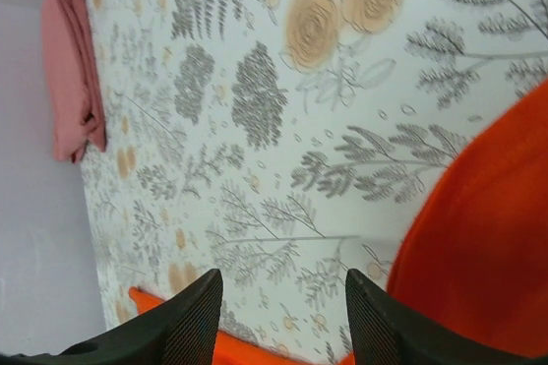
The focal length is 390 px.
* **L/R of the orange cloth seen at (499, 260) w.r.t. gripper:** right
